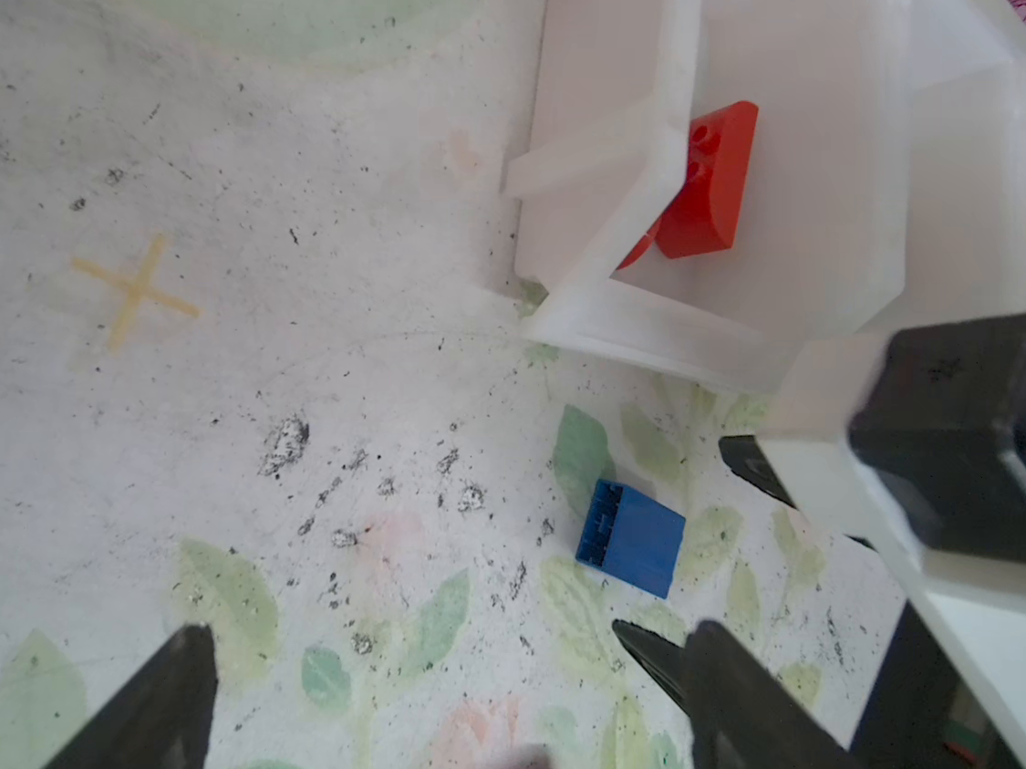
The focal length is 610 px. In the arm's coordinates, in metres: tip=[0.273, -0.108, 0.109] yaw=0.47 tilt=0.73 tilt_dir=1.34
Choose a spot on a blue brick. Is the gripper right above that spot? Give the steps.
Blue brick: pixel (632, 539)
Where the gripper would land: (289, 520)
Gap right in the picture: about 0.127 m
Gap up in the picture: about -0.020 m
Picture right, in the arm's axes = (cos(yaw), sin(yaw)) = (cos(0.47), sin(0.47)) = (0.892, 0.453)
Picture up, in the arm's axes = (-sin(yaw), cos(yaw)) = (-0.453, 0.892)
Move = gap right * picture right + gap up * picture up = 0.127 * (0.892, 0.453) + (-0.020) * (-0.453, 0.892) = (0.122, 0.040) m
Goal = tip + move = (0.273, -0.108) + (0.122, 0.040) = (0.395, -0.068) m
Distance to move = sqrt(0.122^2 + 0.040^2) = 0.128 m
Lined up (within 0.02 m)? 0.128 >= 0.02, so no
